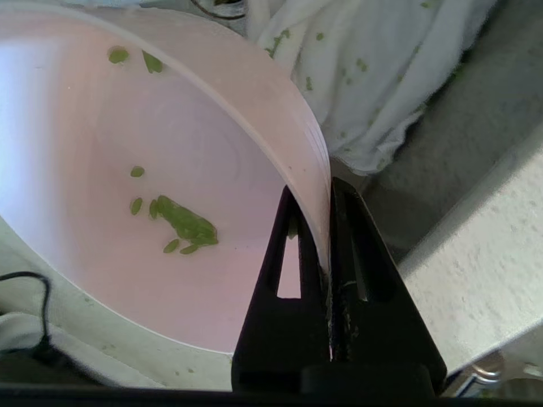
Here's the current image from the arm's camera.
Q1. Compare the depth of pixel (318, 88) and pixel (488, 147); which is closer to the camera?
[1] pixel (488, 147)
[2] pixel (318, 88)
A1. 1

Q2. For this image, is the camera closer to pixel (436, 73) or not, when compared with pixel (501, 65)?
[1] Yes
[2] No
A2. 2

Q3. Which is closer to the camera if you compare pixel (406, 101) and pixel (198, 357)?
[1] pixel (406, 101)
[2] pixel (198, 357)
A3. 1

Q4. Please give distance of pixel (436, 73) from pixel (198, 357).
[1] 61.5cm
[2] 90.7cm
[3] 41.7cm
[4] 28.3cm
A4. 3

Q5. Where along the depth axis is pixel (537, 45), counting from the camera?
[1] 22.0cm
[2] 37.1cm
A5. 1

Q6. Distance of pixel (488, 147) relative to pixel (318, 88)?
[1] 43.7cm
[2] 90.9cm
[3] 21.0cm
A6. 3

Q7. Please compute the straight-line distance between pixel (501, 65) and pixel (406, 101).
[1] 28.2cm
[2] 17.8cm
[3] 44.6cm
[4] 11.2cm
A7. 4

